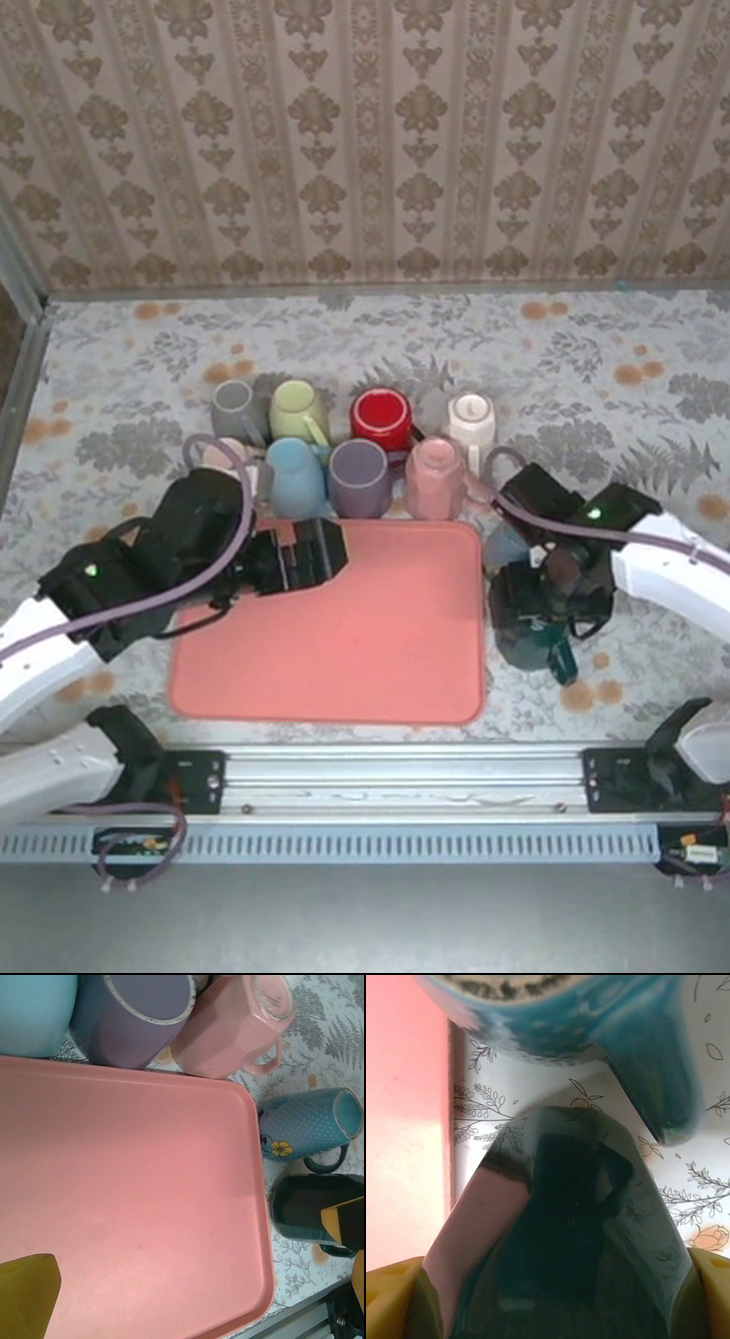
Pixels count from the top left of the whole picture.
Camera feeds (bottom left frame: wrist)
(1) how far in front of the tool tip is the pink mug at 235,1028, along the approach
(in centimeters) Tell me briefly.
Solution: Something like 20.1 cm.
(2) gripper has to go right for the pink tray at 106,1165? Write 1 for yes and 0 for no.
Solution: 0
(3) 30 cm forward along the gripper axis — would that still leave it short of the pink tray at 106,1165? Write 1 for yes and 0 for no.
Solution: 0
(4) How far does the pink mug at 235,1028 sit to either side of the jaws, in centimeters? Tell me briefly.
Solution: Close to 2.8 cm to the right.
